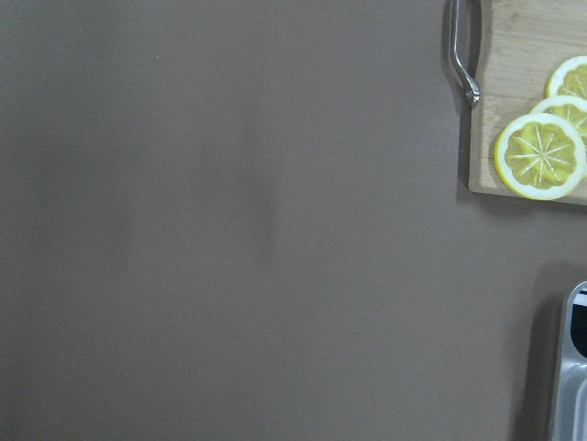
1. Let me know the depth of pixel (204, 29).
Measured from the camera, pixel (204, 29) is 30.1 centimetres away.
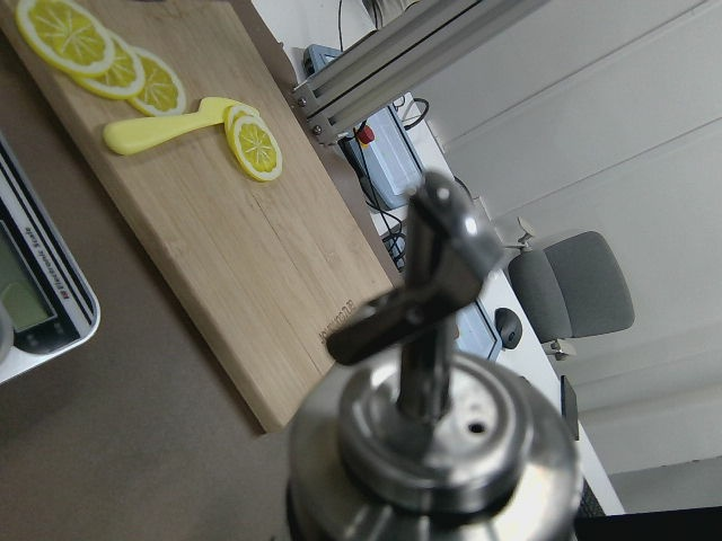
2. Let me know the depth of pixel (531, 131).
Measured from the camera, pixel (531, 131) is 229.2 centimetres away.
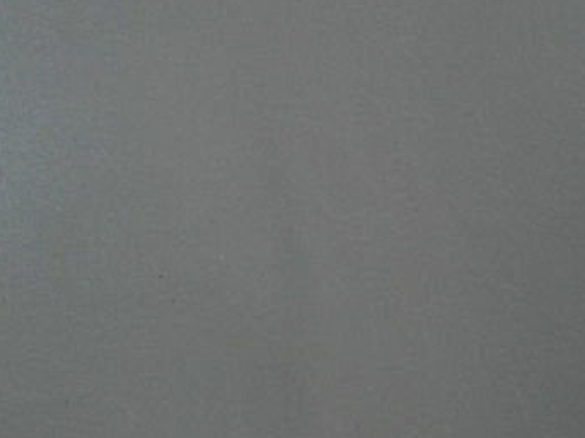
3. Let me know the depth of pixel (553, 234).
Measured from the camera, pixel (553, 234) is 27.1 centimetres away.
